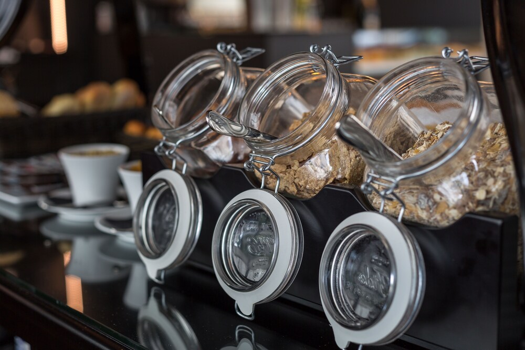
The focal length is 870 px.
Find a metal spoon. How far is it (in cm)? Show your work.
Position in the image: (235, 129)
Edges: (206, 118), (274, 139)
Size in the image = sqrt((274 - 206)^2 + (139 - 118)^2) = 71 px
Actual size ≈ 6.2 cm
Distance from the camera = focal length * actual size / size in the image = 870 * 6.2 / 71 = 76.0 cm
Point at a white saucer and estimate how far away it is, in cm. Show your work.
Position in the image: (78, 213)
Edges: (38, 202), (128, 212)
Size in the image = sqrt((128 - 38)^2 + (212 - 202)^2) = 91 px
Actual size ≈ 12.7 cm
Distance from the camera = focal length * actual size / size in the image = 870 * 12.7 / 91 = 121.4 cm
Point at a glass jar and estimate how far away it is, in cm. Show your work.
Position in the image: (313, 142)
Edges: (237, 312), (325, 47)
Size in the image = sqrt((325 - 237)^2 + (312 - 47)^2) = 279 px
Actual size ≈ 25.8 cm
Distance from the camera = focal length * actual size / size in the image = 870 * 25.8 / 279 = 80.5 cm
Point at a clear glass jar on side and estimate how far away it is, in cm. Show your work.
Position in the image: (440, 142)
Edges: (402, 65), (473, 212)
Size in the image = sqrt((473 - 402)^2 + (212 - 65)^2) = 163 px
Actual size ≈ 13.3 cm
Distance from the camera = focal length * actual size / size in the image = 870 * 13.3 / 163 = 71.0 cm
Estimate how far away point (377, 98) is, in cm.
75.5
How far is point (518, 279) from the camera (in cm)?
69.8
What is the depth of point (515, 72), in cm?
66.0
